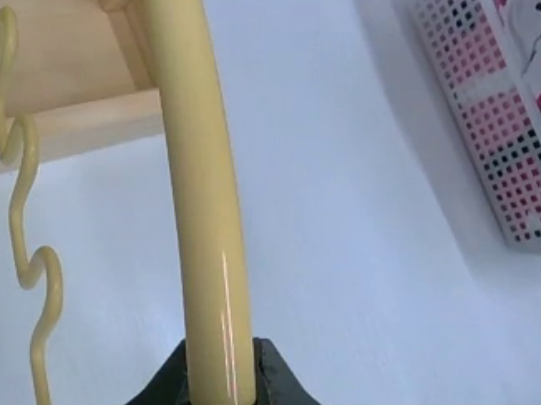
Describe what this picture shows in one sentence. A dark gripper holds a pale yellow plastic piece above a white surface, with a light wooden box at the upper left and a white perforated basket holding pink and white items at the right.
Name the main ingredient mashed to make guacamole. Avocado
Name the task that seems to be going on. Moving a yellow plastic hanger
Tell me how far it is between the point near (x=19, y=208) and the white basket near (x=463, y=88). 41.5 centimetres
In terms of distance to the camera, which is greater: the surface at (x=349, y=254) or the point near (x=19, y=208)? The surface at (x=349, y=254)
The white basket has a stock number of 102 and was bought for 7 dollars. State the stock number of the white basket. 102
